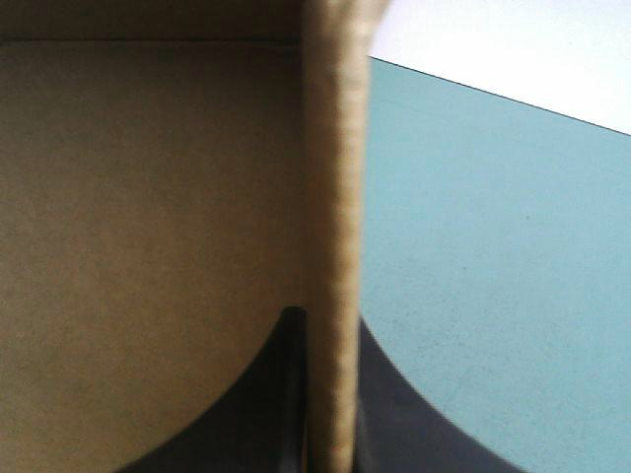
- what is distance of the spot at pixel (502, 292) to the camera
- 0.454 meters
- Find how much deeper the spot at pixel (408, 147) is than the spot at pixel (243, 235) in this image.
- 0.335 meters
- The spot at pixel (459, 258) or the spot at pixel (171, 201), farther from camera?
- The spot at pixel (459, 258)
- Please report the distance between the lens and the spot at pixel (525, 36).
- 0.556 meters
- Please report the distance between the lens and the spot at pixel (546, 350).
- 0.431 meters
